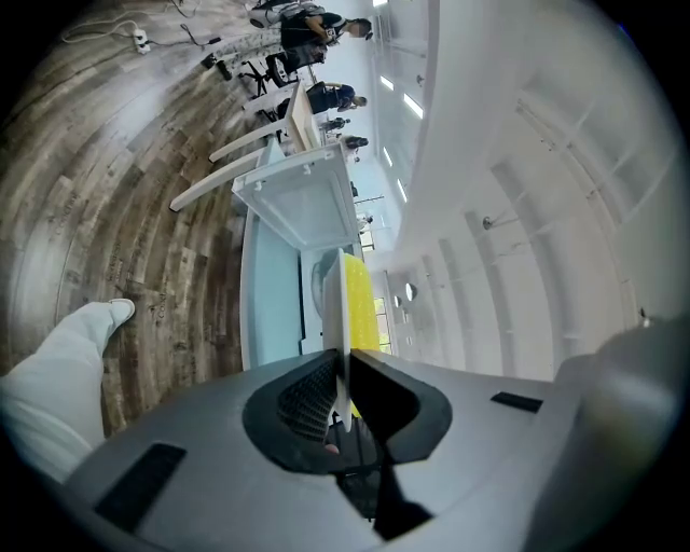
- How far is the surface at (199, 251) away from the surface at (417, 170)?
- 304.7 cm
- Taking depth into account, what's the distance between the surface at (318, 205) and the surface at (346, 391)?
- 38.3 cm
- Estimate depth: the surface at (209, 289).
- 90.5 cm
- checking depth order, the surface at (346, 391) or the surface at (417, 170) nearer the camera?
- the surface at (346, 391)
